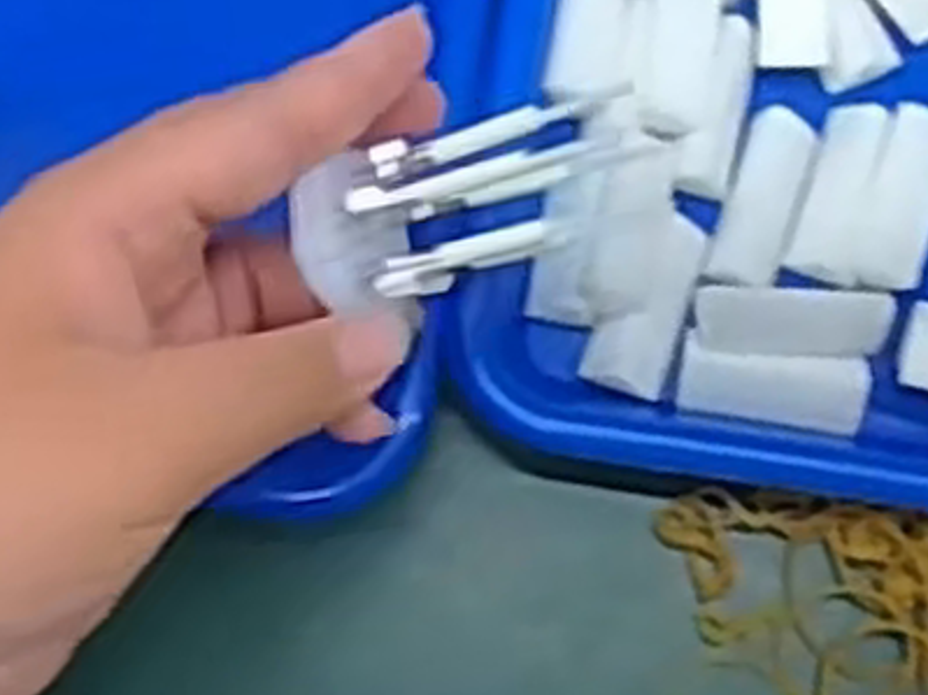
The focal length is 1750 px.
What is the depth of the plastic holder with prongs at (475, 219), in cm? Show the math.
Endpoints: (291, 256), (667, 147)
True size ≈ 8.2 cm
Size in the image = √((667 - 291)² + (256 - 147)²) = 391 px
Depth = focal length · true size / size in the image = 1750 · 8.2 / 391 = 36.7 cm
